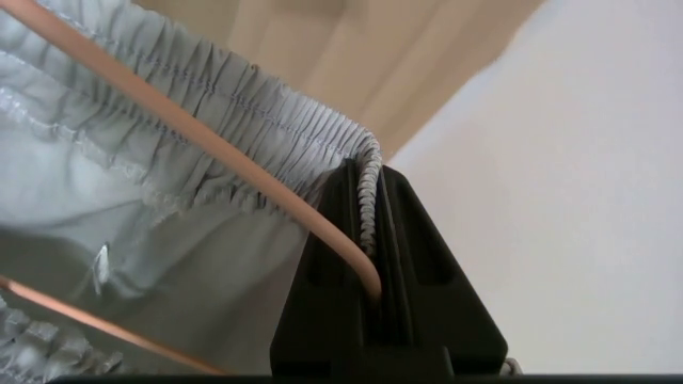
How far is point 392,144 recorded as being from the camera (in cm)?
104.3

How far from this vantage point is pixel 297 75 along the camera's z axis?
0.703 metres

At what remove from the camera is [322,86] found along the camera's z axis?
75.6 cm

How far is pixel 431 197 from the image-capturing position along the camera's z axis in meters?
0.942
